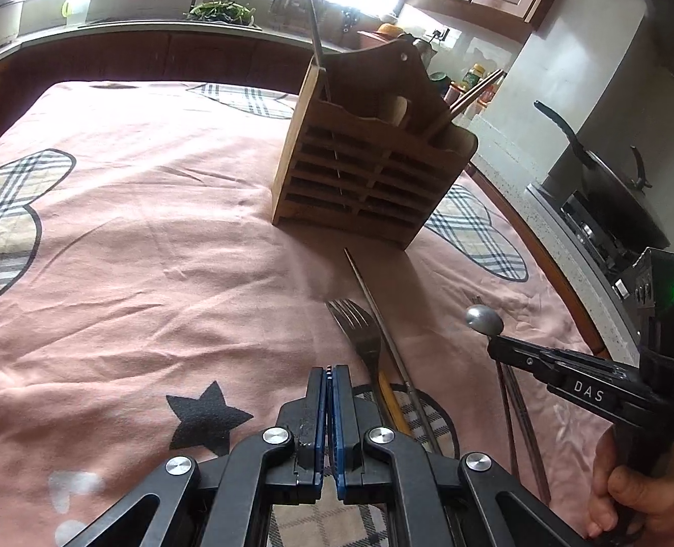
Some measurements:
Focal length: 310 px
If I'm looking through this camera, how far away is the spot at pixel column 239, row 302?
20.4 centimeters
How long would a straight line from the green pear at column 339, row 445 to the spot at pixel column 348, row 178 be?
not in view
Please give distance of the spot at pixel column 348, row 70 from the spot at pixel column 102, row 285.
25.6 centimeters
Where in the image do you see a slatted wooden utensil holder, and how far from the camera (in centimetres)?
column 371, row 181, 25.8 centimeters
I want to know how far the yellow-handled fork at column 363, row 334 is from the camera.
22.6 centimeters
